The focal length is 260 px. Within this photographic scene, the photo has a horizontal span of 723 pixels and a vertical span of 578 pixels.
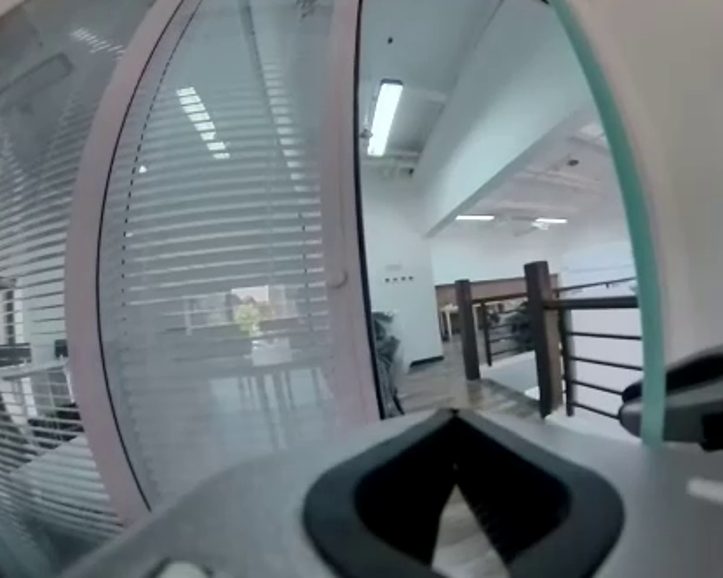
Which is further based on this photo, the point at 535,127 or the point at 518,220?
the point at 518,220

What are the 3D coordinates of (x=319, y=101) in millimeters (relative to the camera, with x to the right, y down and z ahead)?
(-86, -308, 396)

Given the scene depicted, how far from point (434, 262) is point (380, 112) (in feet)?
7.464

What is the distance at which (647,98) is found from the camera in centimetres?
46.8

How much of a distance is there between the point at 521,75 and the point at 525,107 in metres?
0.278

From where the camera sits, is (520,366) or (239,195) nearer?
(239,195)

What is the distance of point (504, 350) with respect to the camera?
2.943 m

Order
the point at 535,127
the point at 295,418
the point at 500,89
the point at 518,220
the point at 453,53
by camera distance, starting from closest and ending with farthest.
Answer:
the point at 295,418 < the point at 535,127 < the point at 500,89 < the point at 453,53 < the point at 518,220

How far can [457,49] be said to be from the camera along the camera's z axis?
6.414 feet

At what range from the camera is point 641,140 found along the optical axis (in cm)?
47.2

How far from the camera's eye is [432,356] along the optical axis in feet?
12.734

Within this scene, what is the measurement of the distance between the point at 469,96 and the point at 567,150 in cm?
155.4

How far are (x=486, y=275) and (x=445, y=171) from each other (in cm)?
176.0

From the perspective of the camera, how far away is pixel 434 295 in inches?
155.07

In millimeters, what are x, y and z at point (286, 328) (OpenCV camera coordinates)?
(-104, 54, 373)

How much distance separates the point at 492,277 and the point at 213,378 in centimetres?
400.1

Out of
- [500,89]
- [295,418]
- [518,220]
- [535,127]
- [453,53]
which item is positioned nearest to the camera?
[295,418]

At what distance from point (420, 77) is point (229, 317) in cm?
320.6

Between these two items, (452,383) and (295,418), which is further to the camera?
(452,383)

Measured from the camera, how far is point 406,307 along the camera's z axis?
3912 millimetres

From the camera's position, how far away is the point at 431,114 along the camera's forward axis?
2.895 meters

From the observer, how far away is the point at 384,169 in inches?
159.71

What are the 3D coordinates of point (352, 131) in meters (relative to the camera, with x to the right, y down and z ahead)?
(-0.025, -0.255, 0.398)
